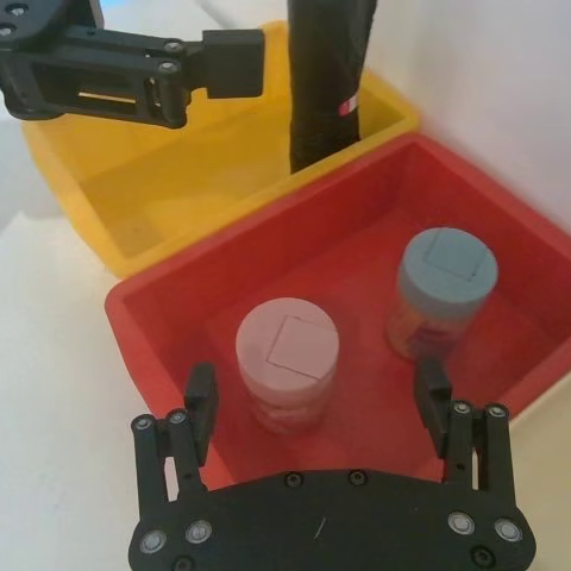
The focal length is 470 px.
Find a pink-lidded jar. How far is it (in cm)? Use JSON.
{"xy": [286, 356], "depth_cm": 21.6}
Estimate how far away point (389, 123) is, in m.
0.340
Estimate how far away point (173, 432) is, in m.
0.147
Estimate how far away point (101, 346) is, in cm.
31.1
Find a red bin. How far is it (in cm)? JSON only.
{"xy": [364, 411], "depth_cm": 28.3}
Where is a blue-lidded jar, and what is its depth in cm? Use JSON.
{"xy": [449, 286], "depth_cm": 23.6}
